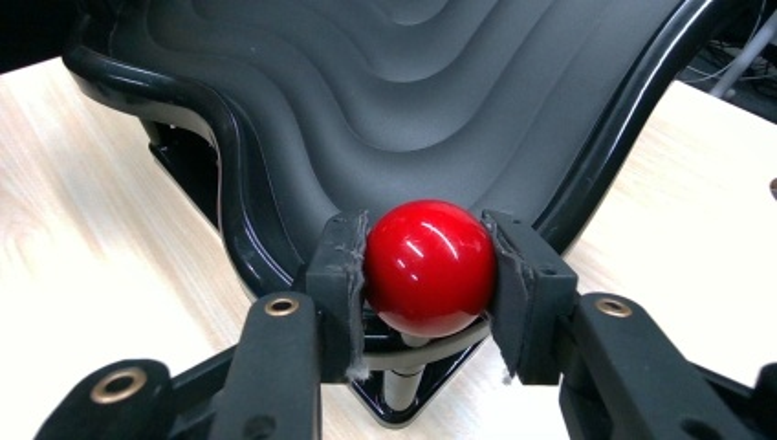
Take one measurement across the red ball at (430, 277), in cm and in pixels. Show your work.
Actual span ≈ 3.1 cm
Edge pixels: (430, 200), (430, 336)
Span in the image = 336 − 200 = 136 px
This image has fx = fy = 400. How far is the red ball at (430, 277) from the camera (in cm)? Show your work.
Depth = focal length × actual span / span in the image = 400 × 3.1 / 136 = 9.1 cm
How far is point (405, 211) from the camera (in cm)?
9.4
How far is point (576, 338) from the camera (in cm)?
6.9
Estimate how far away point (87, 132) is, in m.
0.317
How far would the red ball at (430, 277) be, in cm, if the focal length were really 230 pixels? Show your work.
Depth = focal length × actual span / span in the image = 230 × 3.1 / 136 = 5.2 cm
